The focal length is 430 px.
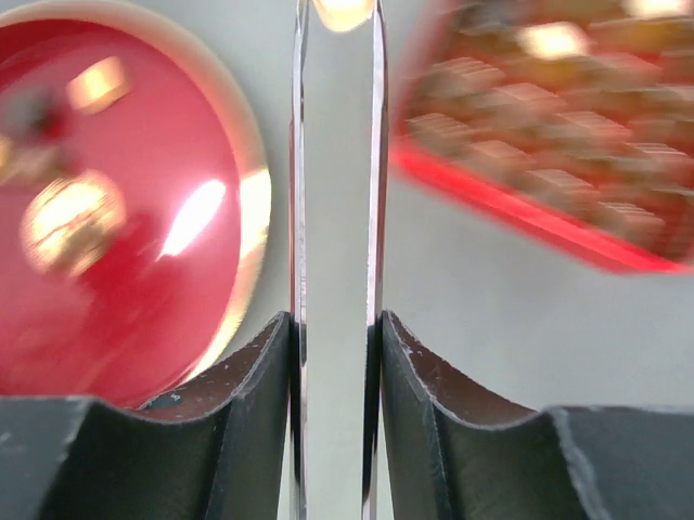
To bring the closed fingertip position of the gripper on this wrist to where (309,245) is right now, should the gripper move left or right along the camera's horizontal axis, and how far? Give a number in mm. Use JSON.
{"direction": "left", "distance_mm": 22}

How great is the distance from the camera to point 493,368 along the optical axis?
0.279 metres

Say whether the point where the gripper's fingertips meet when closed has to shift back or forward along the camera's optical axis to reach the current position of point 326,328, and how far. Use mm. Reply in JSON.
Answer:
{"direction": "forward", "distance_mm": 143}

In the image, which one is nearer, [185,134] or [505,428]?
[505,428]

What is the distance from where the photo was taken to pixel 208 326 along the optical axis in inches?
11.64

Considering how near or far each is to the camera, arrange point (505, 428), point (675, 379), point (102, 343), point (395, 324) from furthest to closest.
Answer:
point (102, 343) → point (675, 379) → point (395, 324) → point (505, 428)

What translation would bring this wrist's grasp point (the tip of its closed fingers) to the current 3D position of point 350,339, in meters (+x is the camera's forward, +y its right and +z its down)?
(0.141, 0.006, 0.032)

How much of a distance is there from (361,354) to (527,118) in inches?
7.50

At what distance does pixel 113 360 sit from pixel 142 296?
0.051 metres

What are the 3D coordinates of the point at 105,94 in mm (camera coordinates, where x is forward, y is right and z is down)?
(312, -179, -125)

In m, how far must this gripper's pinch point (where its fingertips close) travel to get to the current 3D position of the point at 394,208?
0.158

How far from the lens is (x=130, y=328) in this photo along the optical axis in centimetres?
30.3

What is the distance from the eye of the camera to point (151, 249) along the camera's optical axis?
1.000ft

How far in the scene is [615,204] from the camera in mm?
262

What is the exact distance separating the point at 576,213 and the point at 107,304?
1.077 feet

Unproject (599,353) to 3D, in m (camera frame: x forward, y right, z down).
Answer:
(0.272, 0.163, 0.058)

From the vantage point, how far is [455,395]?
78 millimetres

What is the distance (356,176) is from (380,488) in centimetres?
20.9

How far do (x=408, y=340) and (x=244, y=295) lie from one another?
0.192 metres

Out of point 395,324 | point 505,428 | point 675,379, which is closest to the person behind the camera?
point 505,428

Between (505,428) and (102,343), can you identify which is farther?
(102,343)

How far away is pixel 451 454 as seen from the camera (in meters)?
0.054

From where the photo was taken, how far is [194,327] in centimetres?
29.7

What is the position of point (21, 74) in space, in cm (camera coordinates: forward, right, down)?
(32.3, -25.1, -14.6)

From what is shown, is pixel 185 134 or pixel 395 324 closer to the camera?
pixel 395 324

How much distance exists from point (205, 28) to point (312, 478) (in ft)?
1.093

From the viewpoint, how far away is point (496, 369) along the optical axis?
0.278 m
